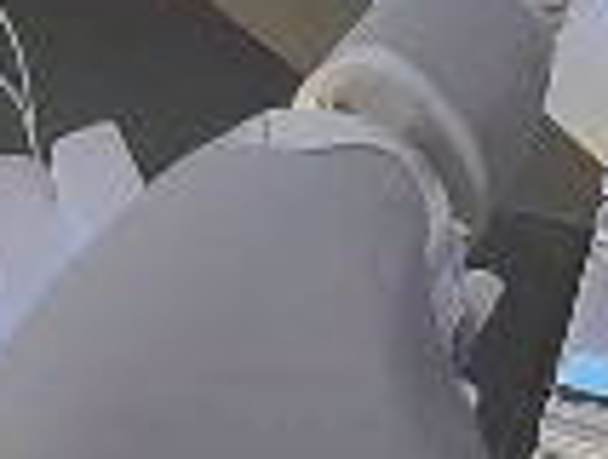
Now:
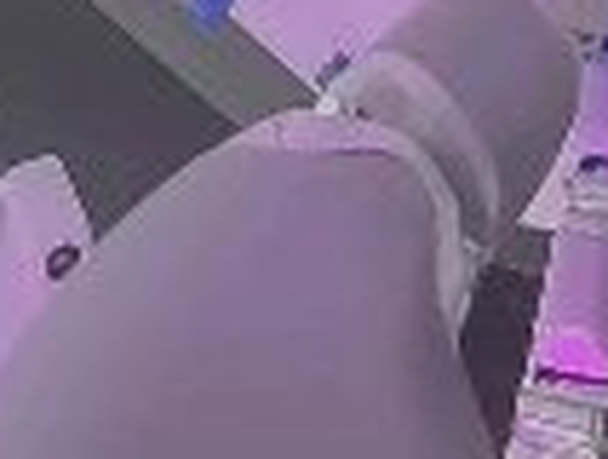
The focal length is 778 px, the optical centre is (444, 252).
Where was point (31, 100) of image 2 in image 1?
[102, 67]
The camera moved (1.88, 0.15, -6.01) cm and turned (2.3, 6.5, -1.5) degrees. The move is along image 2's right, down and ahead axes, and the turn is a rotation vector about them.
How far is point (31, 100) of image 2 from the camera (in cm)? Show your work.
Match in image 1: (102, 67)
Lens distortion: too large to triangulate
Estimated depth ≈ 104.1 cm
